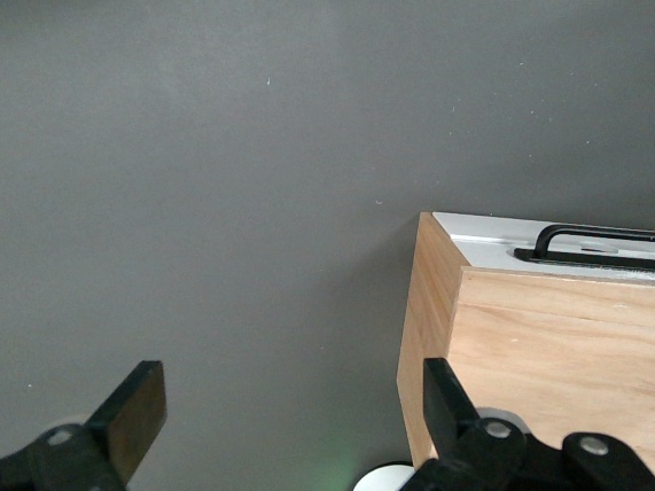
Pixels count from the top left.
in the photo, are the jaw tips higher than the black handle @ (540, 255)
no
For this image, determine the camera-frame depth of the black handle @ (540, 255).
41.7 centimeters
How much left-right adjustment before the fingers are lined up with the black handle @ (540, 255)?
21.4 centimeters right
